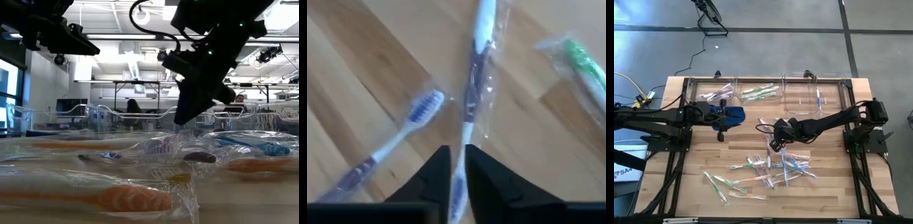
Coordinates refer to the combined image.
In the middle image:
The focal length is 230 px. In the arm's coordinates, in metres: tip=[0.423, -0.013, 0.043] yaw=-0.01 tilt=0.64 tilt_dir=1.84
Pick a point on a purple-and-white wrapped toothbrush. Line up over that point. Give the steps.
Purple-and-white wrapped toothbrush: at (475, 64)
Going straight down, the gripper lands at: (468, 158)
Gap right in the picture ≈ 0.007 m
Gap up in the picture ≈ 0.067 m
Picture right, in the arm's axes = (cos(yaw), sin(yaw)) = (cos(-0.01), sin(-0.01)) = (1.000, -0.010)
Picture up, in the arm's axes = (-sin(yaw), cos(yaw)) = (0.010, 1.000)
Move = gap right × picture right + gap up × picture up = 0.007 × (1.000, -0.010) + 0.067 × (0.010, 1.000) = (0.008, 0.067) m
Goal = tip + move = (0.423, -0.013) + (0.008, 0.067) = (0.431, 0.054) m
Distance to move = √(0.008² + 0.067²) = 0.067 m
Lined up to begin with (within 0.02 m)? 0.067 ≥ 0.02, so no
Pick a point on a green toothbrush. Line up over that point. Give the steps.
Green toothbrush: at (604, 98)
Going straight down, the gripper lands at: (468, 158)
Gap right in the picture ≈ 0.089 m
Gap up in the picture ≈ 0.036 m
Picture right, in the arm's axes = (cos(yaw), sin(yaw)) = (cos(-0.01), sin(-0.01)) = (1.000, -0.010)
Picture up, in the arm's axes = (-sin(yaw), cos(yaw)) = (0.010, 1.000)
Move = gap right × picture right + gap up × picture up = 0.089 × (1.000, -0.010) + 0.036 × (0.010, 1.000) = (0.089, 0.035) m
Goal = tip + move = (0.423, -0.013) + (0.089, 0.035) = (0.512, 0.022) m
Distance to move = √(0.089² + 0.035²) = 0.096 m
Lined up to begin with (within 0.02 m)? 0.096 ≥ 0.02, so no
